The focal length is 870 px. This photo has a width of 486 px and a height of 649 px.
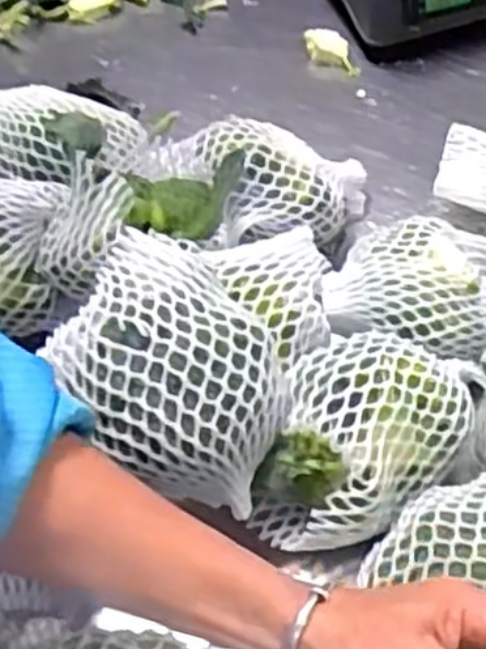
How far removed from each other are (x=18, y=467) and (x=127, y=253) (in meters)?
0.192

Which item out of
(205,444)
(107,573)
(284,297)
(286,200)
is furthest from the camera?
(286,200)

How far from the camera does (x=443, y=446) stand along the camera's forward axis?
1.879ft

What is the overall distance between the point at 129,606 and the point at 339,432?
6.96 inches

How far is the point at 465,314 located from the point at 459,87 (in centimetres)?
34.9

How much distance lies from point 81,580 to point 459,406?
27.7 cm

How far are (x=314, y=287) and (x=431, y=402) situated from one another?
12.6cm

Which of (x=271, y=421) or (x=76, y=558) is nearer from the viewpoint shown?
(x=76, y=558)

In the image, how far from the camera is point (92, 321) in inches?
21.07

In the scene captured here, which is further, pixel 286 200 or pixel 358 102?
pixel 358 102

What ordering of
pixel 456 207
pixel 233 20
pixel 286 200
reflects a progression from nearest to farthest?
pixel 286 200 < pixel 456 207 < pixel 233 20

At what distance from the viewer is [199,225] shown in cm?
65.7

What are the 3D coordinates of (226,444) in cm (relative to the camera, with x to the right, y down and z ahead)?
(-0.9, 6.9, 51.0)

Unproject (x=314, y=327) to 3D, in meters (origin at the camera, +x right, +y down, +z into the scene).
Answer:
(0.051, 0.002, 0.615)

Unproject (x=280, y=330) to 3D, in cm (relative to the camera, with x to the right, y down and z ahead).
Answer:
(2.6, 0.4, 60.3)

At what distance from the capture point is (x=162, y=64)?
3.022 ft

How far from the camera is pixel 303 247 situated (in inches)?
24.59

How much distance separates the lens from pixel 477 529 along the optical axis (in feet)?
1.636

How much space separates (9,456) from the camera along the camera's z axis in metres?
0.390

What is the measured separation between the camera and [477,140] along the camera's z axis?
0.727 metres

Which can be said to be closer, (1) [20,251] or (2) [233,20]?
(1) [20,251]

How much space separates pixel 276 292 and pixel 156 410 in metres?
0.149

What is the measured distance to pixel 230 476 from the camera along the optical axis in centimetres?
52.2
